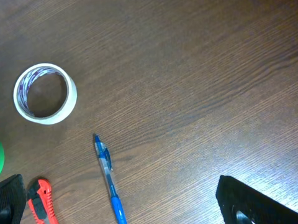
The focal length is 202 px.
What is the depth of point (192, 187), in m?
0.279
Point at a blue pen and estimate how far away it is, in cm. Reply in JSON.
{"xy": [106, 171], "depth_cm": 28.8}
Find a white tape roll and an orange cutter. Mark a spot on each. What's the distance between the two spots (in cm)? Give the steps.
White tape roll: at (50, 115), depth ≈ 28.9 cm
Orange cutter: at (41, 202), depth ≈ 28.2 cm
Offset across the image ≈ 12.3 cm
Depth offset = 28.9 - 28.2 = 0.7 cm
Total distance = √(offset across the image² + depth offset²) = √(12.3² + 0.7²) = 12.3 cm
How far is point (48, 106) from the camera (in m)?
0.318
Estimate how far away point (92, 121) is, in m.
0.307
